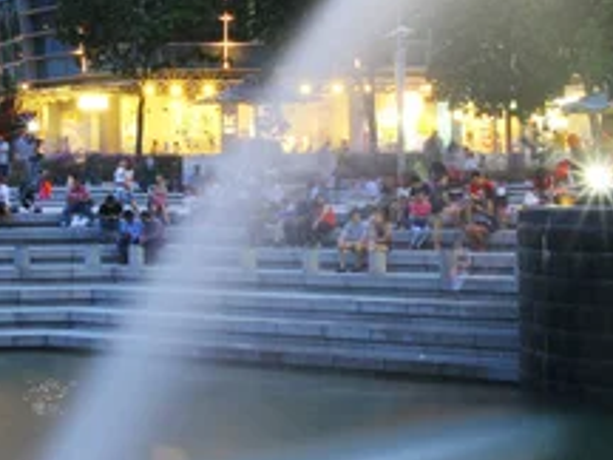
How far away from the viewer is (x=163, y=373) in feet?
71.1

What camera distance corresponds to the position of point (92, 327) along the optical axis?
24.7 m

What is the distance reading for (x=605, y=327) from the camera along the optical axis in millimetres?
17837

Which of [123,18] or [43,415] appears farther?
[123,18]

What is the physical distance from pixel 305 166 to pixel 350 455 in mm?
32320

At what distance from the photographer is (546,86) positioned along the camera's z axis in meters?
46.1

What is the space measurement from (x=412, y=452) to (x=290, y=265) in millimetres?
10866

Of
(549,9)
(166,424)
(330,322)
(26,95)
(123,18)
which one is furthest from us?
(26,95)

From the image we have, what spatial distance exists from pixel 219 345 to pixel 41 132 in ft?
188

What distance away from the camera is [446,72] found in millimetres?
46450

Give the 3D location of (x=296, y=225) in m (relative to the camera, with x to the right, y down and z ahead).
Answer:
(-0.19, -0.08, 27.73)

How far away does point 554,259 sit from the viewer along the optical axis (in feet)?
60.2

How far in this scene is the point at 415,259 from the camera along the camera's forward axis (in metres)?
25.3

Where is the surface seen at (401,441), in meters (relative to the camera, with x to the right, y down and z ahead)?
(1.00, 2.23, 16.15)

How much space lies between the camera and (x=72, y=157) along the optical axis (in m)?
49.5

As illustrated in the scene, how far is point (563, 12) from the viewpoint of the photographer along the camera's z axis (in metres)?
45.4

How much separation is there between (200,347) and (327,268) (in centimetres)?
336

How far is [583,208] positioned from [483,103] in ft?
94.7

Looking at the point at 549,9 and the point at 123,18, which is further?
the point at 123,18

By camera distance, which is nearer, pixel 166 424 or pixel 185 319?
pixel 166 424

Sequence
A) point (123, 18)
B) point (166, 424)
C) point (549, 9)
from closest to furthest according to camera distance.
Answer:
point (166, 424), point (549, 9), point (123, 18)

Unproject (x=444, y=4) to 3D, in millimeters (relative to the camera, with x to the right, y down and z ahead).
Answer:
(4219, -6930, 46151)

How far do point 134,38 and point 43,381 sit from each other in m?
34.8
